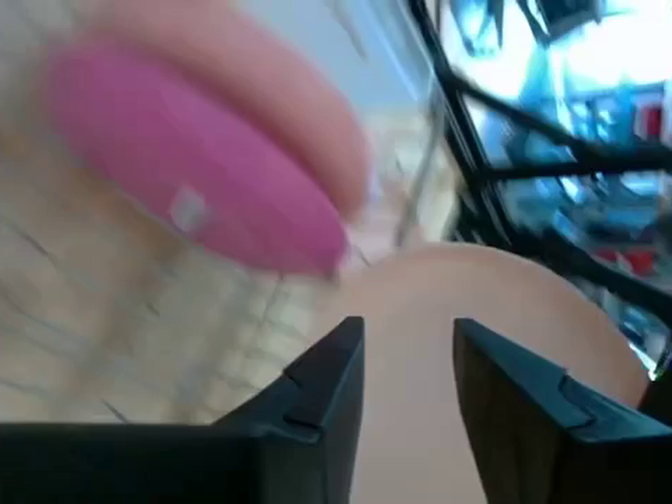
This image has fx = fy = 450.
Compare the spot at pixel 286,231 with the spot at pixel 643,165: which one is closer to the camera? the spot at pixel 286,231
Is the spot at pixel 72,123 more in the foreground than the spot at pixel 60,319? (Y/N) Y
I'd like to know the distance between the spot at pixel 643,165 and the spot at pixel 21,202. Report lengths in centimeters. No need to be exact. 78 centimeters
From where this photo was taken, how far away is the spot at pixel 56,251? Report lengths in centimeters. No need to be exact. 31 centimeters
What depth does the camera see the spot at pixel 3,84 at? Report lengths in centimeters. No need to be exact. 29 centimeters
